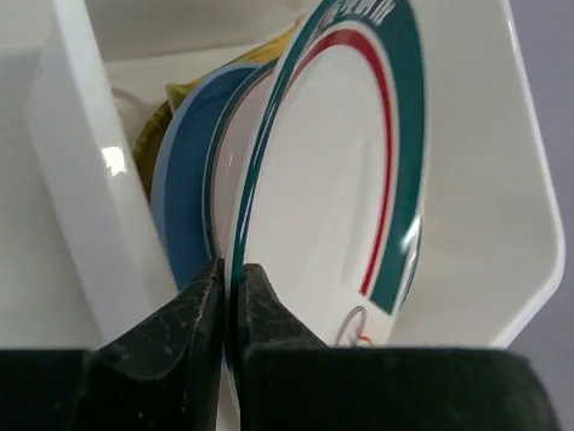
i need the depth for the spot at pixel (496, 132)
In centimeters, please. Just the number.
40.2

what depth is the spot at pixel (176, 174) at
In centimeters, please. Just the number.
24.2

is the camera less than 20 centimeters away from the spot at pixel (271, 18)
nope

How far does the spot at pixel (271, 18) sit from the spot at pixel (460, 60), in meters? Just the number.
0.163

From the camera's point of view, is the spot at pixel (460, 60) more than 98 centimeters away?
nope

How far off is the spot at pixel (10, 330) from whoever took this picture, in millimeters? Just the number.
268

